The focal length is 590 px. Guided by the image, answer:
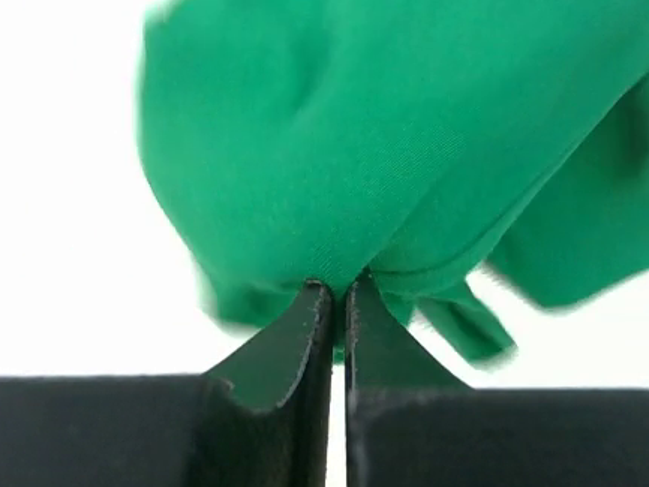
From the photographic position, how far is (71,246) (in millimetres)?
301

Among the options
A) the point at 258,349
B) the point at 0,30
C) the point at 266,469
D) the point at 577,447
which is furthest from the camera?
the point at 0,30

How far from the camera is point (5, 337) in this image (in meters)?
0.30

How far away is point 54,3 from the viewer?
299mm

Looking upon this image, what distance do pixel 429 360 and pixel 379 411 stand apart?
59 mm

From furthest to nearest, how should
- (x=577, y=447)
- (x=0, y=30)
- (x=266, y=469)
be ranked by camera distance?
1. (x=0, y=30)
2. (x=266, y=469)
3. (x=577, y=447)

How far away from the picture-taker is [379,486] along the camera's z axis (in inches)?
1.21

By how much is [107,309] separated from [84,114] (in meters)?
0.10

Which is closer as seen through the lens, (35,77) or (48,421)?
(48,421)

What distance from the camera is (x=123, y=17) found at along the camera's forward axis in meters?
0.30

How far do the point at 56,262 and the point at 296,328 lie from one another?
9.20 inches

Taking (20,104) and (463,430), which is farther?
(20,104)

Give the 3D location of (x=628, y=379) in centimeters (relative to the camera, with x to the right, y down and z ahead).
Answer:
(17.3, 7.8, 32.2)

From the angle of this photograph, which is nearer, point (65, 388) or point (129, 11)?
point (65, 388)

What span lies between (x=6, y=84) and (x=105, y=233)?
89 millimetres

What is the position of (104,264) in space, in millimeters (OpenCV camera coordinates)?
(-110, 10, 302)

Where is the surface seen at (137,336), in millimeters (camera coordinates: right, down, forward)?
(-93, 46, 303)

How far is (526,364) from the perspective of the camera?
1.043ft

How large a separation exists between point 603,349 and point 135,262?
0.26 meters

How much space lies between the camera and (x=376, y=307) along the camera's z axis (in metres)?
0.12

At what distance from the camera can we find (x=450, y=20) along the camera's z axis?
0.27 meters

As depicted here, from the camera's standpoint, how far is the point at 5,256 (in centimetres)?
29.9

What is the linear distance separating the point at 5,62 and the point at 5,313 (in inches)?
4.92
